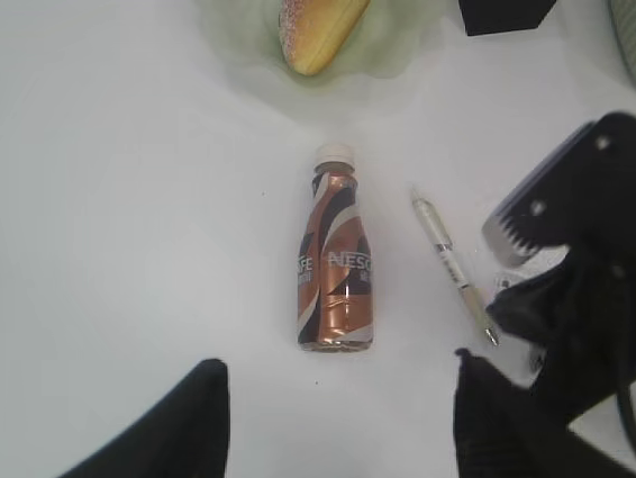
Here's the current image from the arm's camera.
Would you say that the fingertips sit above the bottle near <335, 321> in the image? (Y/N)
N

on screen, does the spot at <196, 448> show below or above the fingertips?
below

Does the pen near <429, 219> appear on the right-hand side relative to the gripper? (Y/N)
Y

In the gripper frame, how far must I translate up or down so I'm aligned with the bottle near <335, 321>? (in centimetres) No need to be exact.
down by 11

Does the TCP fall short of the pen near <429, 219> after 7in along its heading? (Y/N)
Y

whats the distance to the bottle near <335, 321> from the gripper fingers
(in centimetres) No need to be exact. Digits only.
27

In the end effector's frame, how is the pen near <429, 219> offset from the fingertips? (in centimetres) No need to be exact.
right by 8, then down by 7, then forward by 35

